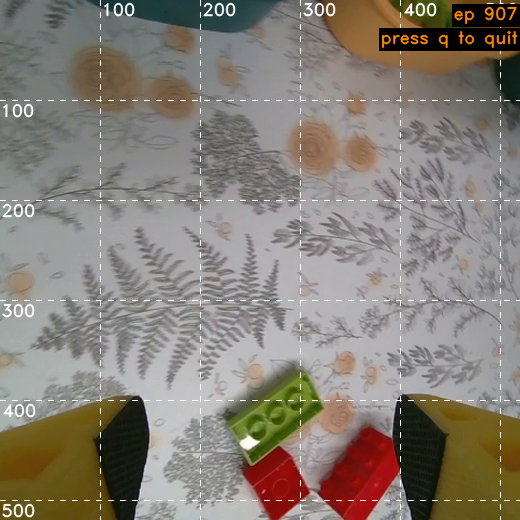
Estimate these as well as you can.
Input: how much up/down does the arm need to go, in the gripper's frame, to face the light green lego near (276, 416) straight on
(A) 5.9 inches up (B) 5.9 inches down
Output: B
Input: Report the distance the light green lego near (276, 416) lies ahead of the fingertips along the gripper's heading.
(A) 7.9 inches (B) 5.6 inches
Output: B
